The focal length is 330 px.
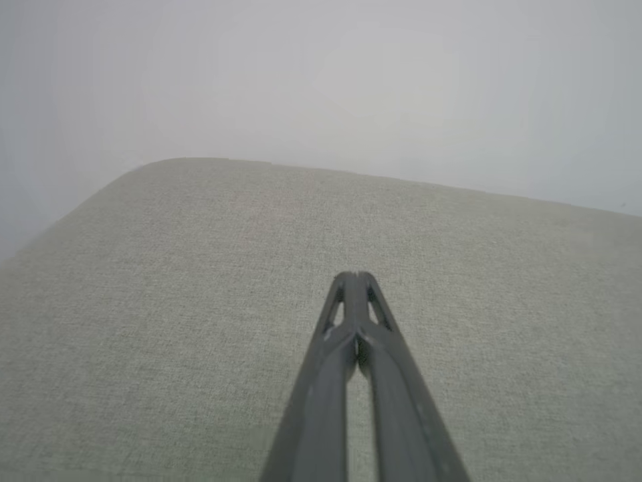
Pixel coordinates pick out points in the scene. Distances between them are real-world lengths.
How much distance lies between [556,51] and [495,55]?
0.315 ft

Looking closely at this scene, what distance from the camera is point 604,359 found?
205mm

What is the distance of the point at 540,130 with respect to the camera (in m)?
0.526

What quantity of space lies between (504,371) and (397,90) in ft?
1.450

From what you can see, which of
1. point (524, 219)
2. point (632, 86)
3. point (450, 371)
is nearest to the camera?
point (450, 371)

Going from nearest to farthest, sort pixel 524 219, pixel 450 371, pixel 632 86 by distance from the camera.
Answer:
pixel 450 371 < pixel 524 219 < pixel 632 86

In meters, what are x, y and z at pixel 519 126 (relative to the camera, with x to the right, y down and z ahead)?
(0.340, -0.197, 0.526)

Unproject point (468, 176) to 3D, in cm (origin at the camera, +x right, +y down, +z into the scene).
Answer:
(27.0, -12.0, 58.0)

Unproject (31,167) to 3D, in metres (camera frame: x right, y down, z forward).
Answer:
(-0.498, -0.127, 0.587)

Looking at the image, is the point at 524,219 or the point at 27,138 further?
the point at 27,138

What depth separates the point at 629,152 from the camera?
0.536 m

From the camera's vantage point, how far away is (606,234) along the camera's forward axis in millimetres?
327

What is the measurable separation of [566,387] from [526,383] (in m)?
0.027

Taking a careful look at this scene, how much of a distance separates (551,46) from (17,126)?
852mm

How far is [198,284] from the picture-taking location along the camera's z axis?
9.90 inches

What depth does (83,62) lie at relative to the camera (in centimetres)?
49.3

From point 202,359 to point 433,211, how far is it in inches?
10.20

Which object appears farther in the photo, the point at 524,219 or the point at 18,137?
the point at 18,137

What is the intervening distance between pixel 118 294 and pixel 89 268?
4.4 centimetres

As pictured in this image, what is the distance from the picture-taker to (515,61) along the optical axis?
469 millimetres

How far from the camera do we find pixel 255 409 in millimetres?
182

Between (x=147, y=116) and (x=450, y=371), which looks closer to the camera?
(x=450, y=371)

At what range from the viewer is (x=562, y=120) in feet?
1.689
